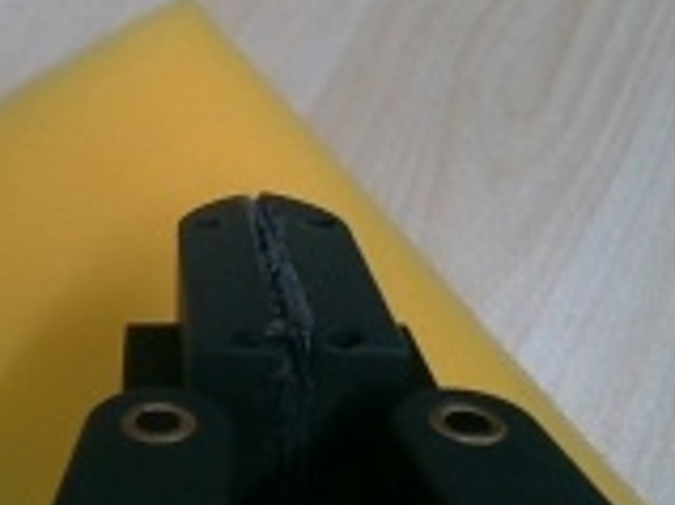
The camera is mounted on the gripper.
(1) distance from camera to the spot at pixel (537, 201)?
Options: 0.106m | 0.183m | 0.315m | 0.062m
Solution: 0.183m
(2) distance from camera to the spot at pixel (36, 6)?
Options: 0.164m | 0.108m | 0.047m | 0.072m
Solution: 0.164m
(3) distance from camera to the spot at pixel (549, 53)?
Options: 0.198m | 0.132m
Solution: 0.198m
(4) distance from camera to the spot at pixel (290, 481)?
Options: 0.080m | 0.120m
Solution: 0.080m
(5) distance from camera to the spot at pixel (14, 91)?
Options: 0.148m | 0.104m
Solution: 0.148m
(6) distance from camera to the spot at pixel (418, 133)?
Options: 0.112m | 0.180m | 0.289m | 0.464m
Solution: 0.180m
